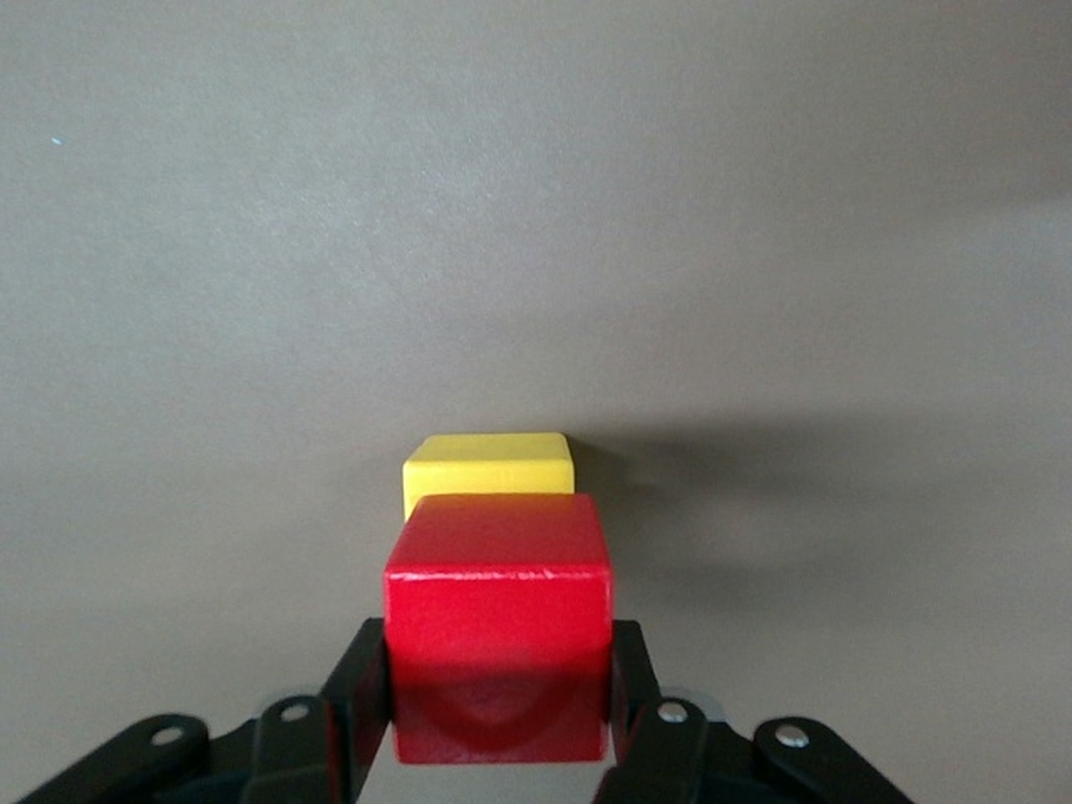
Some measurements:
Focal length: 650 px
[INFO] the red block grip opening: 5.1 cm.
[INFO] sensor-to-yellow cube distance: 18.6 cm.
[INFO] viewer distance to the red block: 14.5 cm.
